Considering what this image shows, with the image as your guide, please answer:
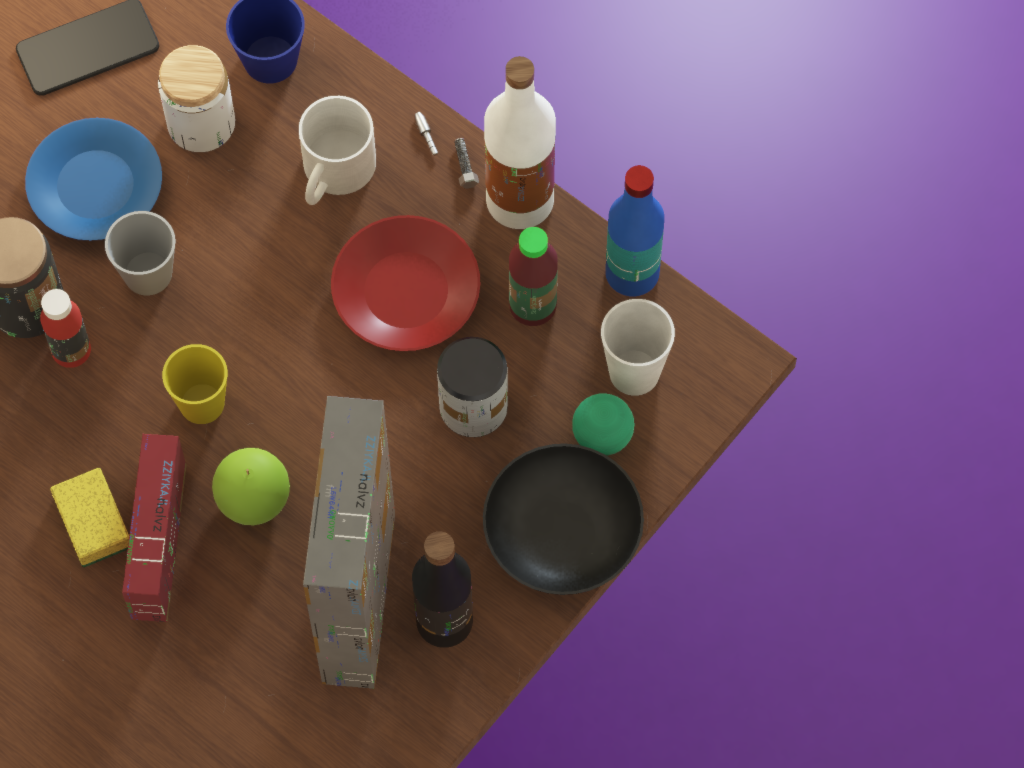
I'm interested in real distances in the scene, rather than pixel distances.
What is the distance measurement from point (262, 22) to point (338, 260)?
0.309m

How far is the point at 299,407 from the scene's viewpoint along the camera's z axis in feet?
11.371

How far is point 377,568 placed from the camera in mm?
3237

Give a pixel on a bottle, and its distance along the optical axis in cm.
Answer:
(64,329), 339.9 cm

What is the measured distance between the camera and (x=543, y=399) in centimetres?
346.9

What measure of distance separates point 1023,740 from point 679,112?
3.325 ft

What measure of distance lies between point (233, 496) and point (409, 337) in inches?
11.04

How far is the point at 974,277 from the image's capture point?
4.397 meters

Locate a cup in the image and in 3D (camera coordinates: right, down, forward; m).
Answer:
(142,251), at (-0.409, -0.147, 3.531)

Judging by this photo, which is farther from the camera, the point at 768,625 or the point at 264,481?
the point at 768,625

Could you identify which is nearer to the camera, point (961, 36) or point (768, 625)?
point (768, 625)

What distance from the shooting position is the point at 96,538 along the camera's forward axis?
3374 millimetres

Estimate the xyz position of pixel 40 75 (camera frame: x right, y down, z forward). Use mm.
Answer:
(-535, -350, 3617)

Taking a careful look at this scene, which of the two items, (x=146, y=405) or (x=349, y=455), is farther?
(x=146, y=405)

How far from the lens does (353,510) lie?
10.111ft

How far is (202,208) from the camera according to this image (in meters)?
3.560

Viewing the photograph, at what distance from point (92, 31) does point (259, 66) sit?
0.215 metres

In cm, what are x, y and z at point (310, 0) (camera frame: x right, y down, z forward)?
(-28.9, -55.0, 457.1)

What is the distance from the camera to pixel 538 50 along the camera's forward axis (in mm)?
4538
